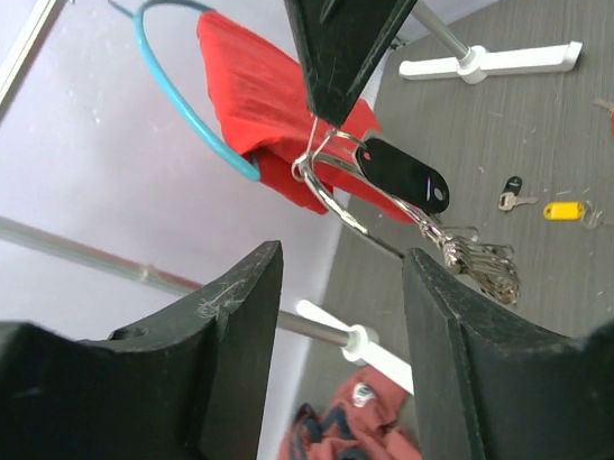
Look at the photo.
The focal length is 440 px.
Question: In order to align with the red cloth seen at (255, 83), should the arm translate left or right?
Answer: The red cloth seen at (255, 83)? left.

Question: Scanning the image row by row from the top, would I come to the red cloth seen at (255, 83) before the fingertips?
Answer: Yes.

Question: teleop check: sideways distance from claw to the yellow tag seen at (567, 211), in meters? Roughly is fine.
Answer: 0.26 meters right, more or less.

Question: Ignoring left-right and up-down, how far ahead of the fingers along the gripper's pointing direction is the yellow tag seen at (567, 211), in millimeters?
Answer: Looks like 237 millimeters.

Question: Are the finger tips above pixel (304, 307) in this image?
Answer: Yes.

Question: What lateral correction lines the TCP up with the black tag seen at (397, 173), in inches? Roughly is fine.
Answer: Should be 1 inch right.

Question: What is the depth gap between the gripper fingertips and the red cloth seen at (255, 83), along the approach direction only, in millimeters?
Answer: 321 millimeters along the approach axis.

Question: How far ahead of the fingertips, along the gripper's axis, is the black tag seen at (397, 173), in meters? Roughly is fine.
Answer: Around 0.04 meters forward.

